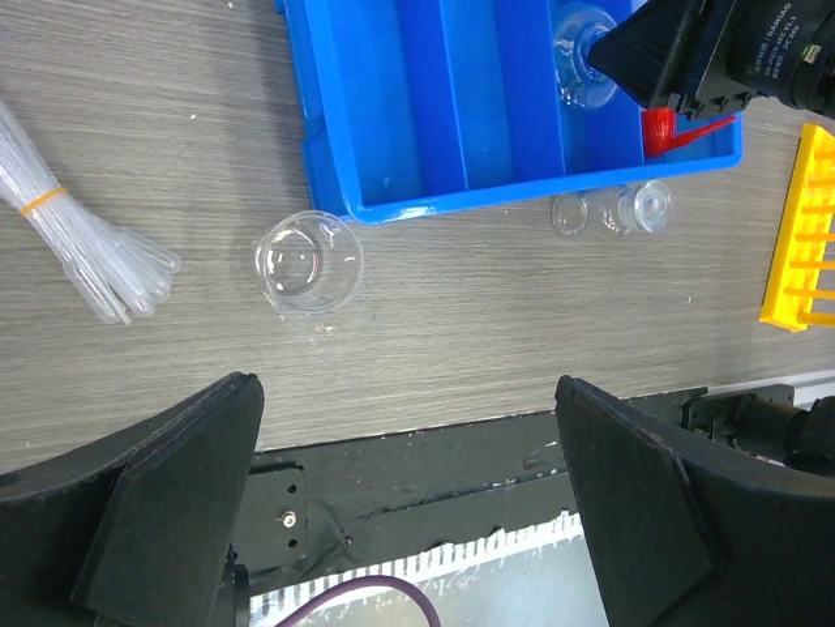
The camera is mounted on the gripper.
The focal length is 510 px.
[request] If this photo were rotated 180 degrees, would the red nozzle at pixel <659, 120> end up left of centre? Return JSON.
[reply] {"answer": "yes"}
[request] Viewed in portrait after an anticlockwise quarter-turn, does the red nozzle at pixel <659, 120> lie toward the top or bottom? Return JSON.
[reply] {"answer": "top"}
